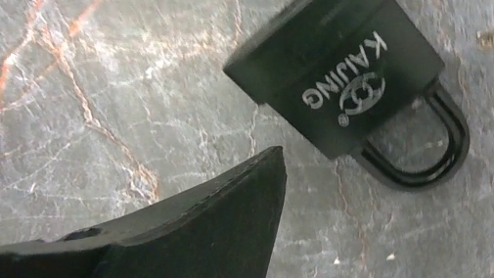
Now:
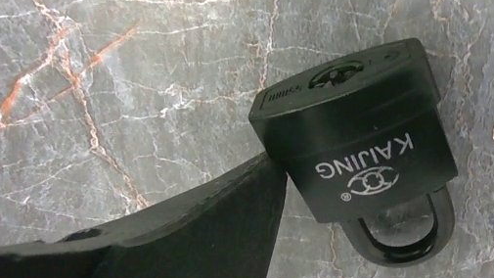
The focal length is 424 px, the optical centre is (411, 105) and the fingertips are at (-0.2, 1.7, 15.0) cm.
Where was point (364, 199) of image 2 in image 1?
[361, 120]
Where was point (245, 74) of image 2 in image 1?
[220, 20]
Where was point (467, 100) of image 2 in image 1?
[443, 12]
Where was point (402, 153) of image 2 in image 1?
[378, 56]
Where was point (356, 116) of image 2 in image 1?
[318, 27]
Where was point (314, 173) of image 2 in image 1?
[304, 106]
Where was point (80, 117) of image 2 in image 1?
[70, 91]
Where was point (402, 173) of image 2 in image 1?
[387, 77]
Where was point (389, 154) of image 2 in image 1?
[366, 60]
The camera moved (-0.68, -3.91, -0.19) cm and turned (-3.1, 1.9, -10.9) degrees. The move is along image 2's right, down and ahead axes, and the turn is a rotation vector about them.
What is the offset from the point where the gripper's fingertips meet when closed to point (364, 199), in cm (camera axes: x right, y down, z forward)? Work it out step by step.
Match in image 1: (361, 120)
Lens distortion: small
Without the rotation = (361, 120) rotated by (3.1, -1.9, 10.9) degrees = (347, 86)
Shift in y = 86 − 199 = -113 px
Pixels from centre = 86 − 105 = -19 px
Depth = (focal length × move down − pixels from centre × move ahead) / shift = (424 × (-3.91) − (-19) × (-0.19)) / (-113) = (-1657.84 − 3.61) / (-113) = -1661.45 / (-113) = 14.7 cm
Right of the camera = (x − centre x) × depth / focal length = (364 − 411) × 14.7 / 424 = -1.6 cm
Down from the camera = (y − centre y) × depth / focal length = (199 − 105) × 14.7 / 424 = 3.3 cm
From the fingertips = (right, down, depth) − fingertips = (-1.6, 3.3, 14.7) − (-0.2, 1.7, 15.0) = (-1.4, 1.6, -0.3) cm
Would the fingertips close on that exact spot? yes
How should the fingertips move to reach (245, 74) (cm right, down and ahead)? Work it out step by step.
Match in image 1: (220, 20)
Lens distortion: small
Without the rotation = (220, 20) rotated by (3.1, -1.9, 10.9) degrees = (222, -43)
Shift in y = -43 − 74 = -117 px
Pixels from centre = -43 − 105 = -148 px
Depth = (focal length × move down − pixels from centre × move ahead) / shift = (424 × (-3.91) − (-148) × (-0.19)) / (-117) = (-1657.84 − 28.12) / (-117) = -1685.96 / (-117) = 14.4 cm
Right of the camera = (x − centre x) × depth / focal length = (245 − 411) × 14.4 / 424 = -5.6 cm
Down from the camera = (y − centre y) × depth / focal length = (74 − 105) × 14.4 / 424 = -1.1 cm
From the fingertips = (right, down, depth) − fingertips = (-5.6, -1.1, 14.4) − (-0.2, 1.7, 15.0) = (-5.4, -2.8, -0.6) cm
Would the fingertips close on that exact spot? no
